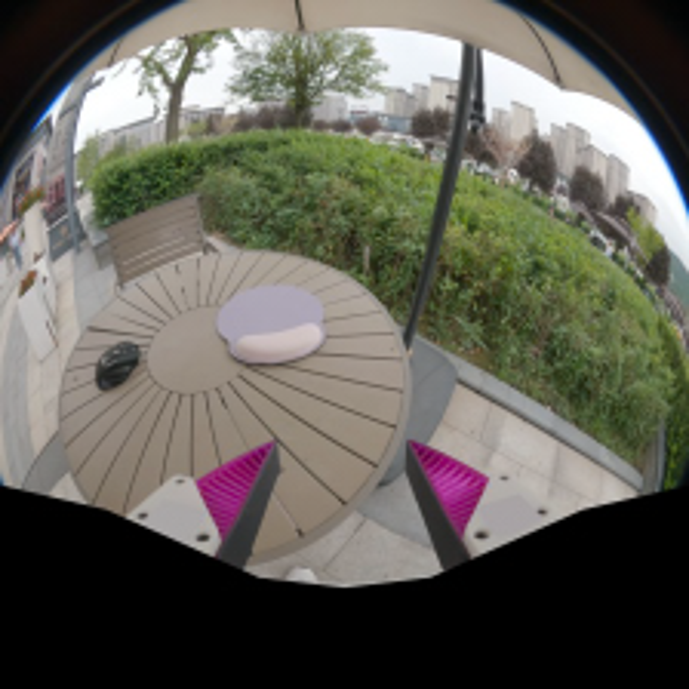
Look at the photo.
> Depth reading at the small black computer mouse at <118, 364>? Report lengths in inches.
14.6 inches
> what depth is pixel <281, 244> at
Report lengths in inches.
88.0 inches
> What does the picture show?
A gripper with magenta-lined fingers faces a round outdoor table holding a black mouse and a purple mouse pad, with greenery and tall buildings beyond.
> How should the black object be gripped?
Gently, by its opposite sides
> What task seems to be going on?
Possibly placing a mouse on a mouse pad
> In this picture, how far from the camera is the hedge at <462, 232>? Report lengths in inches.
52.9 inches
